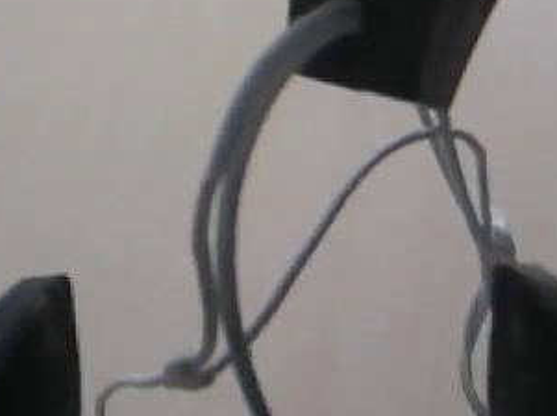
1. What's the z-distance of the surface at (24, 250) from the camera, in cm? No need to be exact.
Approximately 64cm.
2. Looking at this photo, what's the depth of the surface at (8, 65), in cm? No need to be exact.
Approximately 73cm.
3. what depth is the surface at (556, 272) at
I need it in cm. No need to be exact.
Approximately 51cm.
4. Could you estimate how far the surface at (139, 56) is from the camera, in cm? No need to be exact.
Approximately 69cm.
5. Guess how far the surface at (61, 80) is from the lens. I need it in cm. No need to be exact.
Approximately 71cm.
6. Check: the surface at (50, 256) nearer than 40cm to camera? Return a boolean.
False
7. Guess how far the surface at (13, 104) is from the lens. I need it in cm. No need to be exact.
Approximately 71cm.
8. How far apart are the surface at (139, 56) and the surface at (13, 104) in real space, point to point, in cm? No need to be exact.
Approximately 11cm.
